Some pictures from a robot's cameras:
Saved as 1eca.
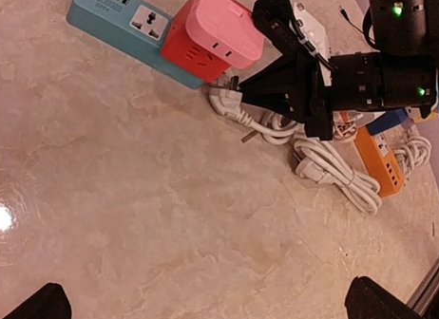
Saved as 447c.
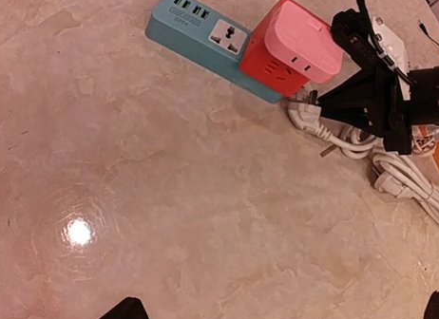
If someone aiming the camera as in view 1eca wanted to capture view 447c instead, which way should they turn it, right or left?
left
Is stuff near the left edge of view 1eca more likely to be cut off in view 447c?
no
